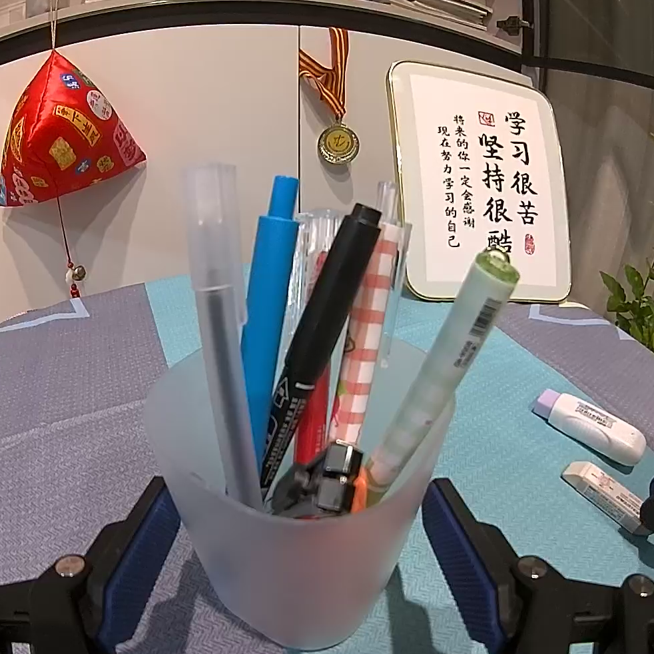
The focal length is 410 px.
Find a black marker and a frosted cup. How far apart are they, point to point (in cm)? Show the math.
Black marker: pixel (328, 308), depth ~ 9.6 cm
Frosted cup: pixel (302, 582), depth ~ 9.2 cm
Offset in the image plane ~ 6.7 cm
Depth offset = 9.6 - 9.2 = 0.4 cm
Straight-line distance = sqrt(offset in the image plane**2 + depth offset**2) = sqrt(6.7**2 + 0.4**2) = 6.7 cm
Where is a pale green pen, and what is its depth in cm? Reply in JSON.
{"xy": [491, 278], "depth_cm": 6.8}
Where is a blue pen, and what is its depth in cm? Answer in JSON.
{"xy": [276, 230], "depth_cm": 8.9}
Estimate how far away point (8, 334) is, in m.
0.308
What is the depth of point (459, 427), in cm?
22.2
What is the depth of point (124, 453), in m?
0.200
